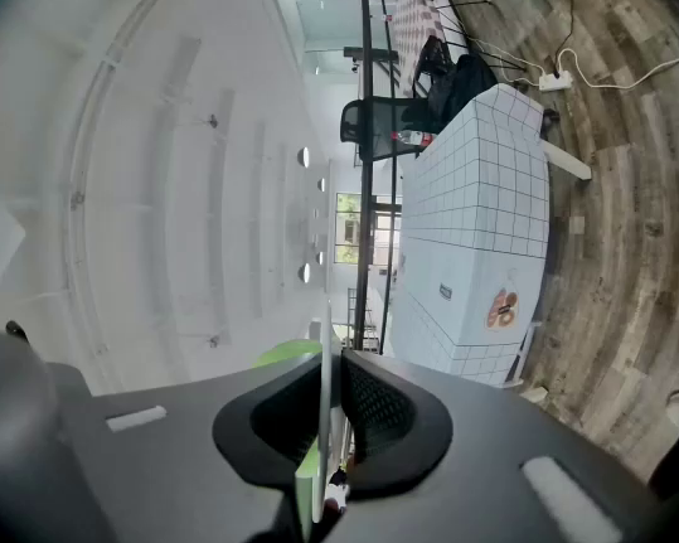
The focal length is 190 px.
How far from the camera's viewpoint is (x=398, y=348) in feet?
3.725

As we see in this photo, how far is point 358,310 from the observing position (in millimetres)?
1506

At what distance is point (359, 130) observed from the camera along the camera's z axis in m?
1.037

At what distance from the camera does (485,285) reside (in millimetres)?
483

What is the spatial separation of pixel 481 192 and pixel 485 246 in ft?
0.500

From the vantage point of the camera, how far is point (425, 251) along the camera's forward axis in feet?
2.694

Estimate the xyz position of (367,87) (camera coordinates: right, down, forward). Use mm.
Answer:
(215, -1398, 1072)

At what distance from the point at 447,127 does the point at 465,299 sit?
0.608 meters

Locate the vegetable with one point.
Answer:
(289, 355)

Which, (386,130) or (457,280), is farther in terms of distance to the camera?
(386,130)

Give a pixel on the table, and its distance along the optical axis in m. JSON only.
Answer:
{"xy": [476, 243], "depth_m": 0.460}

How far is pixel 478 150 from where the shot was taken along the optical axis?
399 millimetres

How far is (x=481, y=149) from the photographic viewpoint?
395 millimetres

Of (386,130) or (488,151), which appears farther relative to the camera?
(386,130)

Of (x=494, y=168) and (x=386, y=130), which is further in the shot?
(x=386, y=130)

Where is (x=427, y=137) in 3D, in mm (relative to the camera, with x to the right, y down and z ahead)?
(421, -625, 727)

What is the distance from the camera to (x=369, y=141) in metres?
1.060

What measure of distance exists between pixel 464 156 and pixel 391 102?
3.047ft

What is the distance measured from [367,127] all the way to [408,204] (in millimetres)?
596
